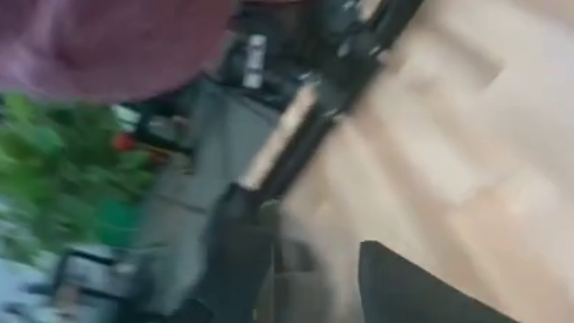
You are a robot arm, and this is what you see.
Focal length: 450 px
Tell me how far into the scene the point at (x=443, y=80) sits, measured from the camera. [m] Tell me briefly. Looks like 0.522 meters.
I'd like the distance from the camera to the point at (x=385, y=3). [m] Tell me briefly. Around 0.667 meters.
Next: the point at (x=454, y=118) or the point at (x=209, y=186), which is closer to the camera? Tell me briefly. The point at (x=454, y=118) is nearer.
Find the depth of the point at (x=27, y=115). [m] Tell me briefly. The depth is 0.485 meters.
The point at (x=423, y=217) is less than 0.2 meters from camera, true? Write 1 for yes and 0 for no. 0
